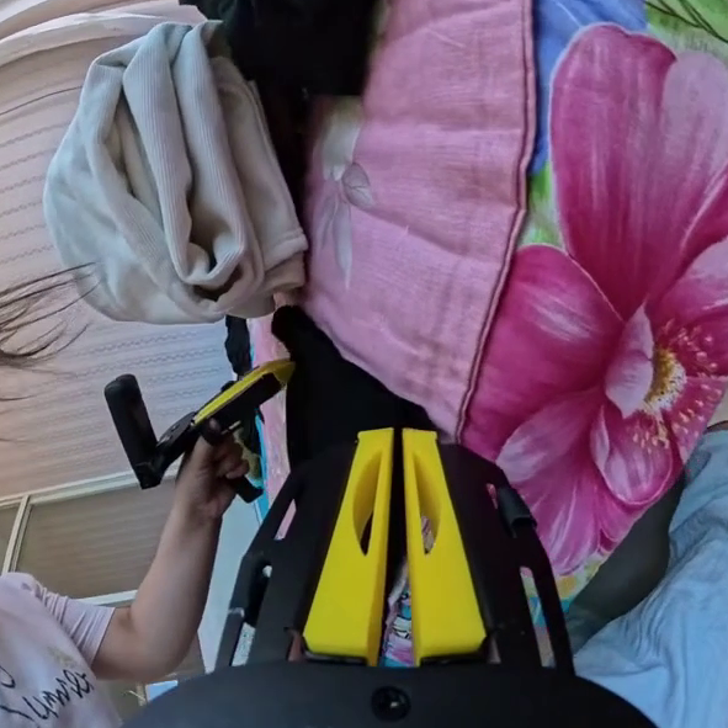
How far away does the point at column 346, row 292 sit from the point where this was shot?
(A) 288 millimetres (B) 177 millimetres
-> (A)
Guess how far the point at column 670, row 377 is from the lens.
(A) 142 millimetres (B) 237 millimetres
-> (A)
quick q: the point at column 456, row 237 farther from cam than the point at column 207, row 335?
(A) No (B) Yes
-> (A)
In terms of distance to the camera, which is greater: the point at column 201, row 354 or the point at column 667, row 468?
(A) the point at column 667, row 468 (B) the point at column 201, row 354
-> (B)
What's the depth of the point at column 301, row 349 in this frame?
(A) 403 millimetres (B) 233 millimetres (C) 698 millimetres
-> (A)
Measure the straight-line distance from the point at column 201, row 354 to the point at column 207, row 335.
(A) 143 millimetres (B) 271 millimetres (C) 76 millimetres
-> (A)
